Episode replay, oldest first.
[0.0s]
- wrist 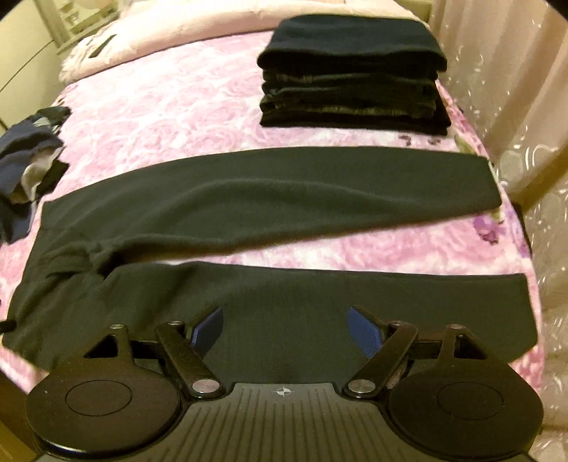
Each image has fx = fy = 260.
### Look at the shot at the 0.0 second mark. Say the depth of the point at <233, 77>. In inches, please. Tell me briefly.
Looks like 21.7 inches.

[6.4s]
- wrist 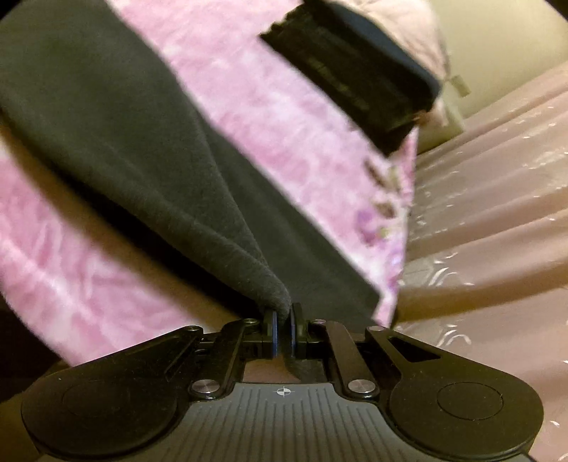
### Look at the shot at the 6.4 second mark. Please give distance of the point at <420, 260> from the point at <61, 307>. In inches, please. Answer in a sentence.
It's about 40.6 inches.

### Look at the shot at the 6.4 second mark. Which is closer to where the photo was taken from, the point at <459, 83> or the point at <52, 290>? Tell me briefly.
Going with the point at <52, 290>.

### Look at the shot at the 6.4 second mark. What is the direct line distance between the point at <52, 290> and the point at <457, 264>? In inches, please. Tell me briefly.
Best guess: 39.5 inches.

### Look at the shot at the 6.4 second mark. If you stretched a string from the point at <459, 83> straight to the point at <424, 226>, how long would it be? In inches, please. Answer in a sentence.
It's about 48.7 inches.

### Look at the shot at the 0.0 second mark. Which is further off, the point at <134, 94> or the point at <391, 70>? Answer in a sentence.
The point at <134, 94> lies farther out.

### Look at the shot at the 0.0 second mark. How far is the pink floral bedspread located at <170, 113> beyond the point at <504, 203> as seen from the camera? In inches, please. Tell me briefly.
Estimated 7.5 inches.

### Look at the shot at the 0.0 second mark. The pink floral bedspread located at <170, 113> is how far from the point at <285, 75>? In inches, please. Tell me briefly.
Roughly 11.7 inches.

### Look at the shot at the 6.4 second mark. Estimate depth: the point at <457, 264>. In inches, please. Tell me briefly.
30.6 inches, roughly.

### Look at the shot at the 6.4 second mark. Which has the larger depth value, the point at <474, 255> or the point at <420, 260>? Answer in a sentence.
The point at <420, 260> is deeper.

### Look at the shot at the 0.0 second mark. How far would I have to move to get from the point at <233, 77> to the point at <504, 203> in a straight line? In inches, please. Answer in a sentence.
They're about 25.0 inches apart.

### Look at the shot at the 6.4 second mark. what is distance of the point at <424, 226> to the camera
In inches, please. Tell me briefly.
Roughly 47.1 inches from the viewpoint.

